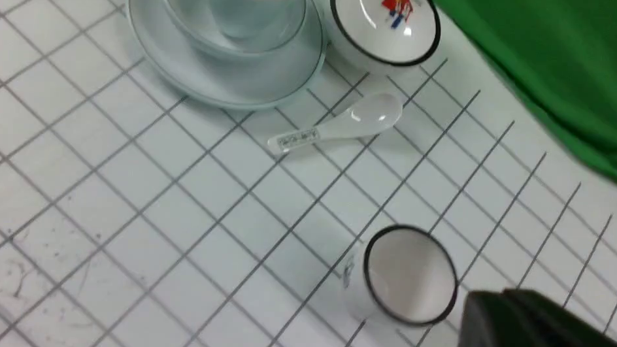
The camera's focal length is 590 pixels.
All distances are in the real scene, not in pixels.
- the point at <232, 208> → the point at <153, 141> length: 0.083m
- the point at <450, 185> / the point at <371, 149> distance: 0.084m
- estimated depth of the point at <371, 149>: 0.549m
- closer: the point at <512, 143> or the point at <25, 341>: The point at <25, 341>
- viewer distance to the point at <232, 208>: 0.477m
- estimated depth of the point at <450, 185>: 0.566m
